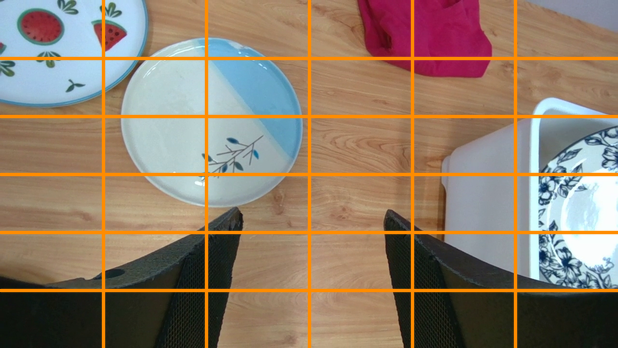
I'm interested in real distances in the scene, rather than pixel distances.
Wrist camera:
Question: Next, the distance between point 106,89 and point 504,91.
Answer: 61.0 cm.

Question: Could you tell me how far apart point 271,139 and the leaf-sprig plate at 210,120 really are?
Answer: 7.7 cm.

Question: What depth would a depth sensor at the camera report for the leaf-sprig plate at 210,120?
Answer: 38.0 cm.

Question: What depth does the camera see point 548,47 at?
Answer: 61.0 cm.

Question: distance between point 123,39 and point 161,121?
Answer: 10.1 cm.

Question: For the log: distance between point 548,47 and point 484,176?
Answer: 41.7 cm.

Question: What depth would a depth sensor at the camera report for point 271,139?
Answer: 40.0 cm.

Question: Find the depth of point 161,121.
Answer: 36.2 cm.

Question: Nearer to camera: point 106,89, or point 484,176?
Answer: Point 106,89.

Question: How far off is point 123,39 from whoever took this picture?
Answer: 35.5 cm.

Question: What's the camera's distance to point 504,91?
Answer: 55.6 cm.

